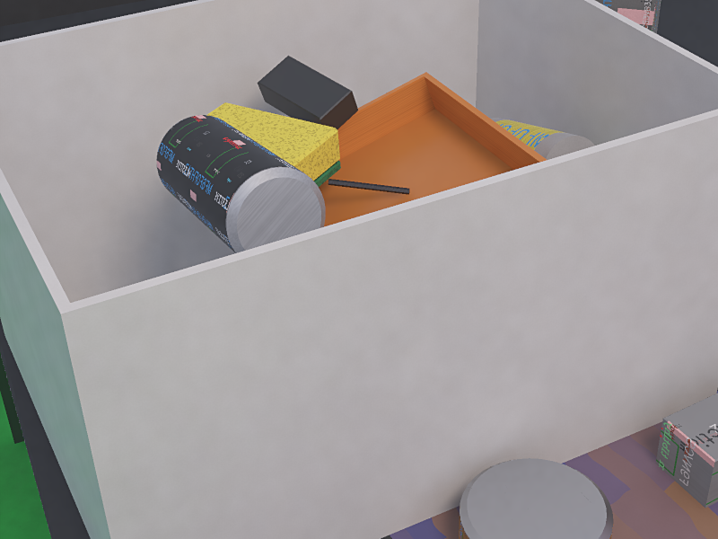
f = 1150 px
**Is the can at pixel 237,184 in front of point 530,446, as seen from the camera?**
Yes

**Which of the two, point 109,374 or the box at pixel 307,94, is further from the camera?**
The box at pixel 307,94

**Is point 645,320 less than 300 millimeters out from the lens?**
No

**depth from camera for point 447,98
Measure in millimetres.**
749 millimeters

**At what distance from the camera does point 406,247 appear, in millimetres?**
565 millimeters

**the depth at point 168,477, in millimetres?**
570 millimeters

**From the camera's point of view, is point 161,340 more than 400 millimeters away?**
Yes

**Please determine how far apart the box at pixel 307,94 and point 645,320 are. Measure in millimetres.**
260 millimeters

